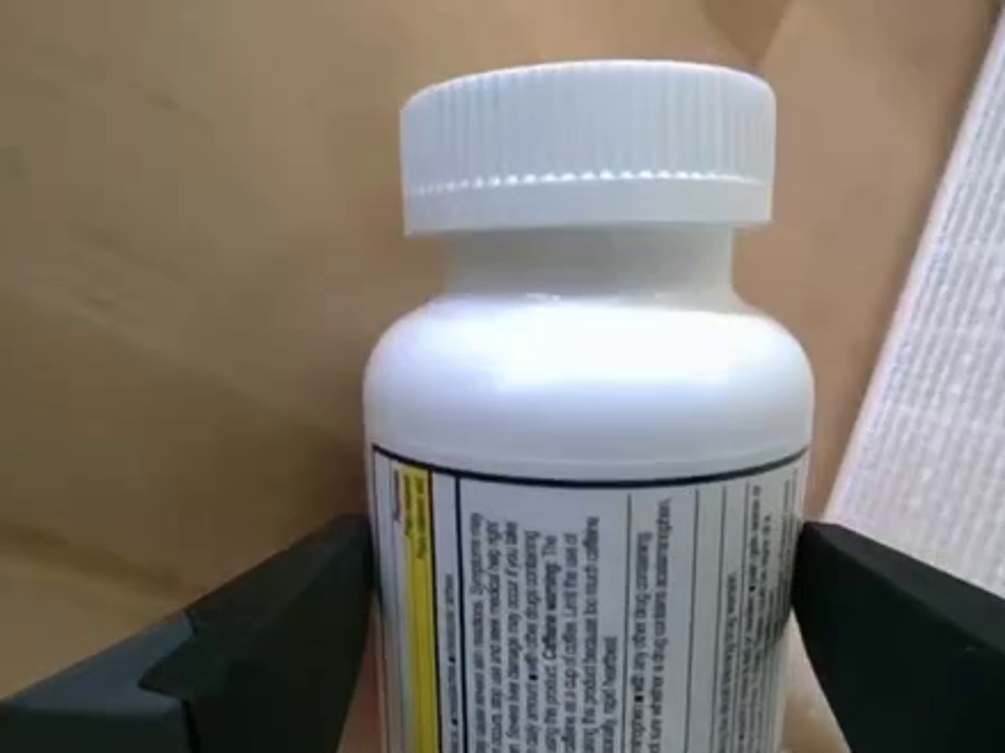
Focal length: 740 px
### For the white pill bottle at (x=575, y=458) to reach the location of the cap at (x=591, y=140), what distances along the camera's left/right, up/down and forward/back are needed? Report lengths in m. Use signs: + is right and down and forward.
(0.002, -0.034, -0.002)

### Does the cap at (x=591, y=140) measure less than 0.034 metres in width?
yep

